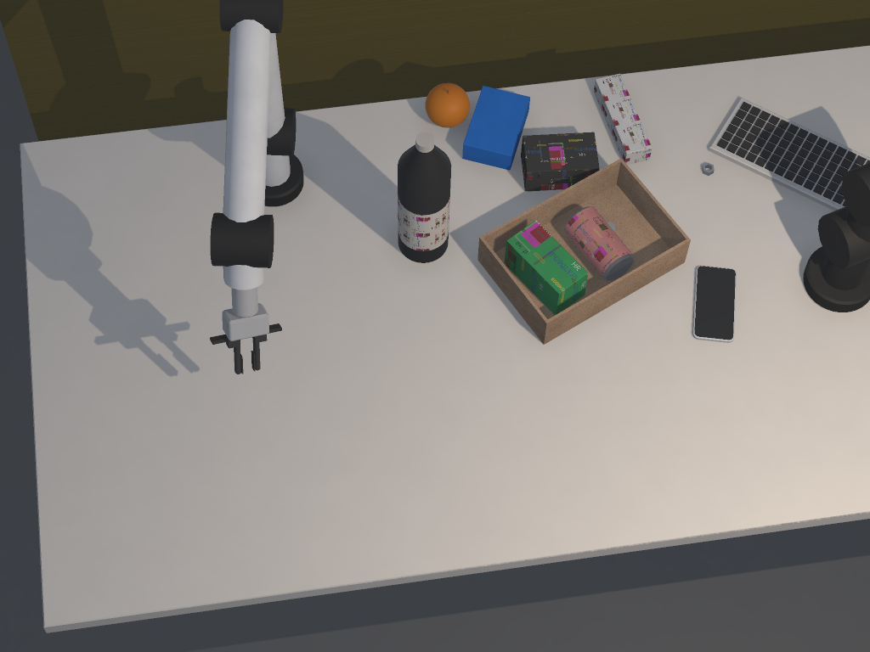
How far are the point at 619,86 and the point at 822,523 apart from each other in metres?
0.881

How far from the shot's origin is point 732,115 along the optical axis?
3222mm

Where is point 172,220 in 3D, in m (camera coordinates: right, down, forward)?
(-0.462, -0.186, 3.112)

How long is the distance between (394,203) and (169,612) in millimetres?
832

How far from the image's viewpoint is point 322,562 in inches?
110.56

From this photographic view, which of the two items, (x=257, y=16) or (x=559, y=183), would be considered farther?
(x=559, y=183)

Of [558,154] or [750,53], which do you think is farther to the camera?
[750,53]

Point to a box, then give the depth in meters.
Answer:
(557, 160), 3.111 meters

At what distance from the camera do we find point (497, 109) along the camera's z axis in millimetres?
3180

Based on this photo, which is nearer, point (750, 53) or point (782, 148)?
point (782, 148)

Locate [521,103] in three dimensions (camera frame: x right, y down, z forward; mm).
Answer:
(155, -401, 3188)

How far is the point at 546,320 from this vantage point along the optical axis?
9.647 feet

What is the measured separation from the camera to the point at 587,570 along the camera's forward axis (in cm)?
375.2

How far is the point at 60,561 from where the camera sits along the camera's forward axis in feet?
9.194

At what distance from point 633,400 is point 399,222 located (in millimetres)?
496

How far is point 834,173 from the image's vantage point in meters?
3.164

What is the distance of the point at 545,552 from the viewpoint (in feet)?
9.260

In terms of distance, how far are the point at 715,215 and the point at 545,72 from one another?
24.85 inches
